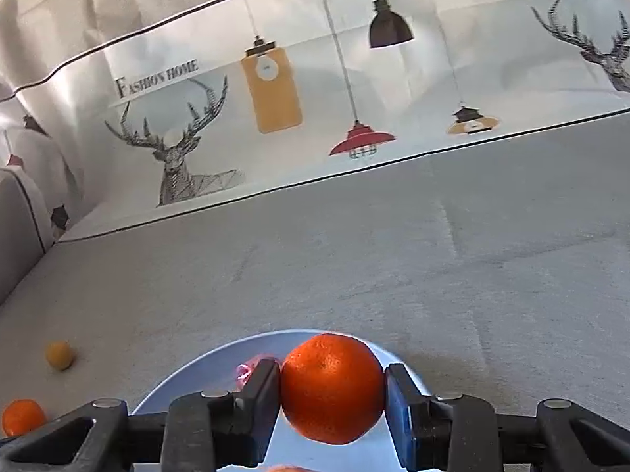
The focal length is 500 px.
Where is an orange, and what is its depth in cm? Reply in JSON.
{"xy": [331, 390], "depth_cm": 12.4}
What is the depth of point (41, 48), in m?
0.596
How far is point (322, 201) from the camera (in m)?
0.505
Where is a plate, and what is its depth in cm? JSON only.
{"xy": [371, 459], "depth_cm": 25.2}
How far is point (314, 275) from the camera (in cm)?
41.1
